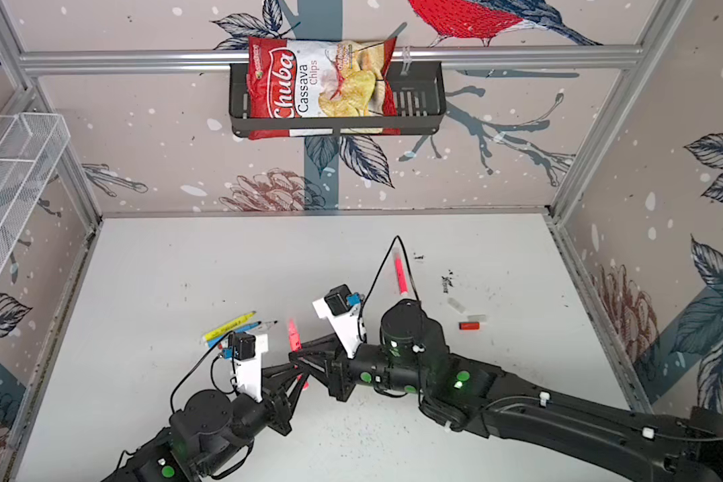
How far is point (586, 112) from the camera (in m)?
1.063
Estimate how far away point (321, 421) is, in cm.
89.1
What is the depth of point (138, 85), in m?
1.011
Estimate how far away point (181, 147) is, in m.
1.134
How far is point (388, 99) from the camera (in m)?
0.903
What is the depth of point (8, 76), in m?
0.945
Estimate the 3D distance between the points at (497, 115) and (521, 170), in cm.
17.9
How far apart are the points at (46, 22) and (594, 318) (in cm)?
125.9
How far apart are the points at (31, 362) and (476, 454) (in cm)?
89.2
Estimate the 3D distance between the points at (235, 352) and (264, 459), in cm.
31.1
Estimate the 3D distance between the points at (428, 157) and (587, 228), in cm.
41.5
